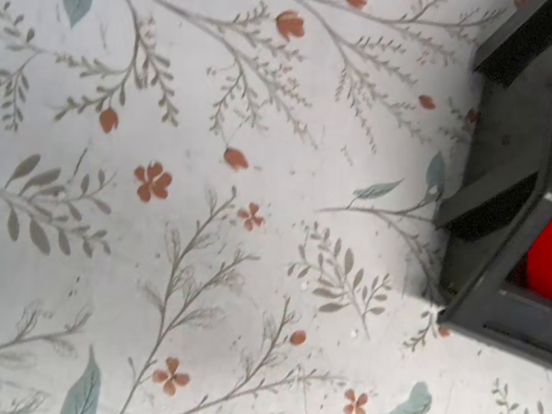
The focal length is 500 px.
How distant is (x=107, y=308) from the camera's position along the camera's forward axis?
202mm

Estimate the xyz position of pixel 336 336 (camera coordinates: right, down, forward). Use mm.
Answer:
(28, 56, 224)

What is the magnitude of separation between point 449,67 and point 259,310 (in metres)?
0.167

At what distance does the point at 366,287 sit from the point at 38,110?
0.528 ft

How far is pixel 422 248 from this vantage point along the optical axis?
251 millimetres

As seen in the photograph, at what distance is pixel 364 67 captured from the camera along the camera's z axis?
274mm

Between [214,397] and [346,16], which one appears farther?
[346,16]

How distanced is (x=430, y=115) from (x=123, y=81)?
0.508 feet

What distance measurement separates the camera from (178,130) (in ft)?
0.771

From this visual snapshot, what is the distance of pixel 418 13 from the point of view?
0.966 ft

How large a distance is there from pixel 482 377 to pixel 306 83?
161 mm

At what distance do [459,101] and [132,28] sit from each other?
170mm

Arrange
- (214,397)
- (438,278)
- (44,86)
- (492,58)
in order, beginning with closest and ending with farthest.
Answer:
1. (214,397)
2. (44,86)
3. (438,278)
4. (492,58)

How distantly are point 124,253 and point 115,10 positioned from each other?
10.6 cm

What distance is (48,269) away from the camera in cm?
20.1

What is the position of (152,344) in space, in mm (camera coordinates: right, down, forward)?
(-51, 54, 202)

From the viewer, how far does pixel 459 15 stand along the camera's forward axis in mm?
302

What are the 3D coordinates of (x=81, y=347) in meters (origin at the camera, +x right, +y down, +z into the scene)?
(-0.078, 0.053, 0.194)

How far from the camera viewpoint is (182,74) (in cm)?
24.4

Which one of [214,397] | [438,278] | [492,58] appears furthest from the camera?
[492,58]

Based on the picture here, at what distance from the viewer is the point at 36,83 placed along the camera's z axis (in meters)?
0.224

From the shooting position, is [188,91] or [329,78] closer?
[188,91]
